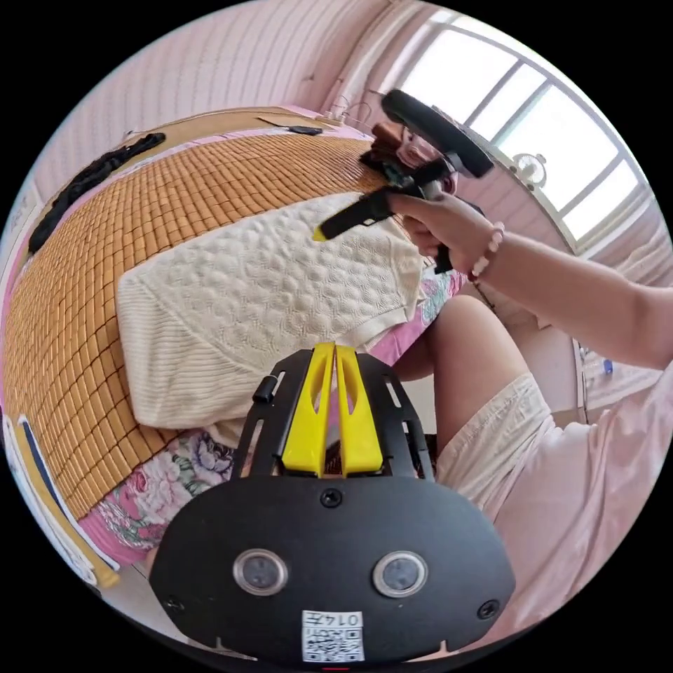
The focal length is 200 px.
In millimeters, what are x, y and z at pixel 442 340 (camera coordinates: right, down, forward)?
(237, -5, 420)

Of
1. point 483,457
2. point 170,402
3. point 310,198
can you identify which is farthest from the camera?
point 310,198

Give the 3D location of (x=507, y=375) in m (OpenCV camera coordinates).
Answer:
(0.295, 0.058, 0.268)

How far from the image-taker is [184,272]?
24.4 centimetres

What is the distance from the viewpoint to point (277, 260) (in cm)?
30.2

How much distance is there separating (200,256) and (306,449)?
0.346 metres

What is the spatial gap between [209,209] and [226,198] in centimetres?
5.7

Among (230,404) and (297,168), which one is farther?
(297,168)

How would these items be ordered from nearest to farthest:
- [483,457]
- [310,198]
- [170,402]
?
1. [170,402]
2. [483,457]
3. [310,198]

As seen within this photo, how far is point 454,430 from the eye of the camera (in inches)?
11.53

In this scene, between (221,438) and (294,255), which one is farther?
(294,255)

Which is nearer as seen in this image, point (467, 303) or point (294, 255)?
point (294, 255)

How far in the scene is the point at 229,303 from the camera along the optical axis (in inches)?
9.83

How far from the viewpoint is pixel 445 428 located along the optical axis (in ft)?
1.030

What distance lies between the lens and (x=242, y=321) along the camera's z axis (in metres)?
0.247

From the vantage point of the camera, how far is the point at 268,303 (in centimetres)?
26.8

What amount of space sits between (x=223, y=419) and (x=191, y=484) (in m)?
0.108

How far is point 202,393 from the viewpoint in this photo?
0.657 feet

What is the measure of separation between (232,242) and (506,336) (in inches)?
22.16

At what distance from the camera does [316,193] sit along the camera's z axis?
1.426 ft

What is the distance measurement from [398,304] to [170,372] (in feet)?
1.254

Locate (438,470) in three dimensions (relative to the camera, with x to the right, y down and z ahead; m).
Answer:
(0.175, 0.226, 0.280)

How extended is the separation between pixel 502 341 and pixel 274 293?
1.416 feet
